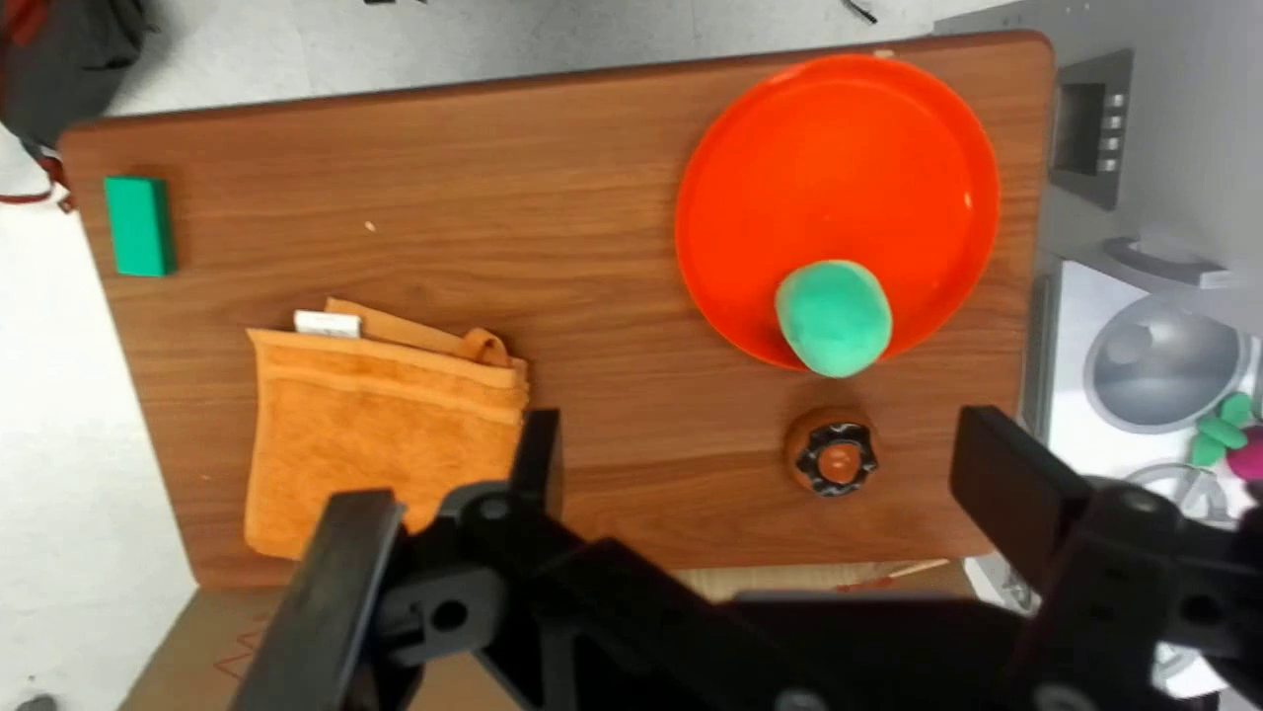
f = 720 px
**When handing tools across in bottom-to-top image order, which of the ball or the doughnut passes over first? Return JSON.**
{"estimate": "the doughnut"}

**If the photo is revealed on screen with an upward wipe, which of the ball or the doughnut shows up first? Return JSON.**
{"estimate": "the doughnut"}

